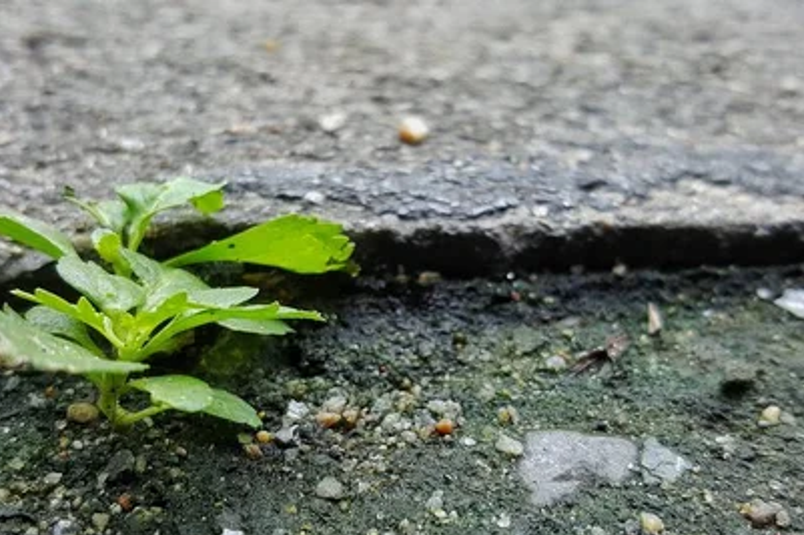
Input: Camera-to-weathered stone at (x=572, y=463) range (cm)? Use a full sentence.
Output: In this image, the depth of the weathered stone at (x=572, y=463) is roughly 20.8 cm.
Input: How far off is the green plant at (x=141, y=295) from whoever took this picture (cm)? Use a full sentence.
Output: From the lens, the green plant at (x=141, y=295) is about 19.8 cm away.
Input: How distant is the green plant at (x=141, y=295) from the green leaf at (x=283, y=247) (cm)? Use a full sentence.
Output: From the green leaf at (x=283, y=247) to the green plant at (x=141, y=295) it is 2.0 cm.
